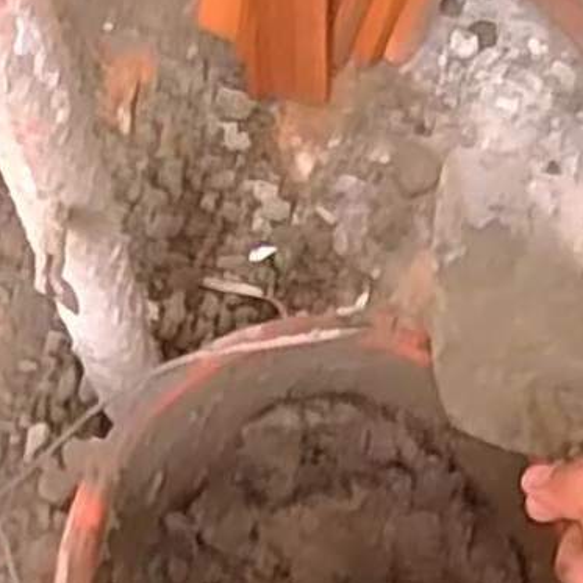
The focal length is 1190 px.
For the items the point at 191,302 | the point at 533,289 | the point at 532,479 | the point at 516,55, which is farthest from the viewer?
the point at 516,55

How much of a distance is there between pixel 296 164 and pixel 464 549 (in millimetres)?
339

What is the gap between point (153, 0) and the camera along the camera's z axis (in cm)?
95.3

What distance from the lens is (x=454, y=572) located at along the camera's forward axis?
0.606m

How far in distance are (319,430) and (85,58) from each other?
418 mm

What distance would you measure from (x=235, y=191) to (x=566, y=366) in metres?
0.370

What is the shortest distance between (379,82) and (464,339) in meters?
0.391

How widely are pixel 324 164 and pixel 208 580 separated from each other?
333mm

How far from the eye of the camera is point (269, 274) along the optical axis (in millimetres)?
810

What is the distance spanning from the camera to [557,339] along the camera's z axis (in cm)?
53.1

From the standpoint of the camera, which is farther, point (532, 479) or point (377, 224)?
point (377, 224)

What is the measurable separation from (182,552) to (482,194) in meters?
0.238

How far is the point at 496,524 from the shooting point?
1.994 feet

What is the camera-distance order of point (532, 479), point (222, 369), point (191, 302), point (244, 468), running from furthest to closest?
point (191, 302), point (244, 468), point (222, 369), point (532, 479)

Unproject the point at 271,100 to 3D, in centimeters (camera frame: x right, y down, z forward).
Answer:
(-1.5, -14.1, 87.8)

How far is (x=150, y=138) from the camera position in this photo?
2.871 ft

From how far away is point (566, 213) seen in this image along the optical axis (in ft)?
2.649

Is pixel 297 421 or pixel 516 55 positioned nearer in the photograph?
pixel 297 421

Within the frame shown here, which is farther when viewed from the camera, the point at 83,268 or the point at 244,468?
the point at 244,468

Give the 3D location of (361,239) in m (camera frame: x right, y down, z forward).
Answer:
(0.048, -0.035, 0.819)

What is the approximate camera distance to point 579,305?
53.8cm

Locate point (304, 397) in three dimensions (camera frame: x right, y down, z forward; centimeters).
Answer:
(0.7, 5.6, 63.8)

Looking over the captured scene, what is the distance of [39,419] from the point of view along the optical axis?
78.4cm
